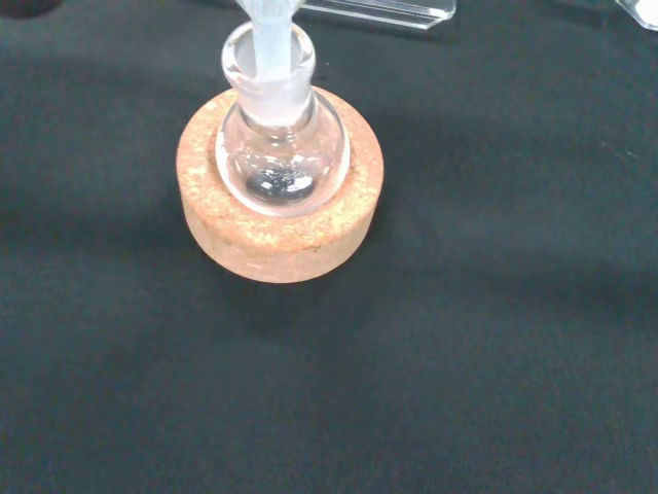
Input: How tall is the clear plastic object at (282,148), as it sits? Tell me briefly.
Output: It's 8.3cm tall.
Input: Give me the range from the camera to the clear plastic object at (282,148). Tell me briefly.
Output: It's roughly 21.8cm from the lens.
